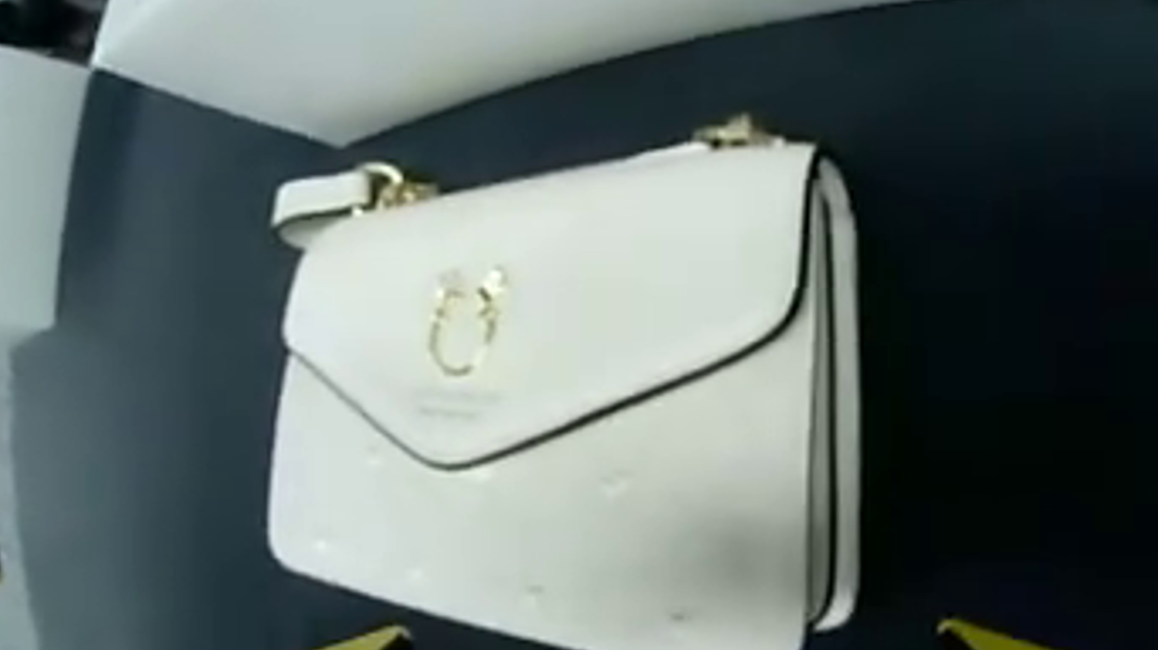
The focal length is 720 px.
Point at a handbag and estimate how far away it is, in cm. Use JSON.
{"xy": [570, 394], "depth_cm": 17.5}
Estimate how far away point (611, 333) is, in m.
0.174
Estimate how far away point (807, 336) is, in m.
0.157
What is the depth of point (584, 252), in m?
0.183
